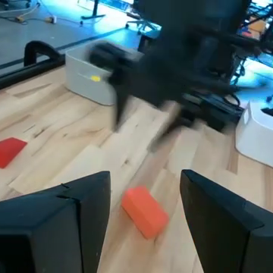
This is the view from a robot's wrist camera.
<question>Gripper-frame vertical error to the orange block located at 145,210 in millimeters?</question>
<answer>down by 137 mm</answer>
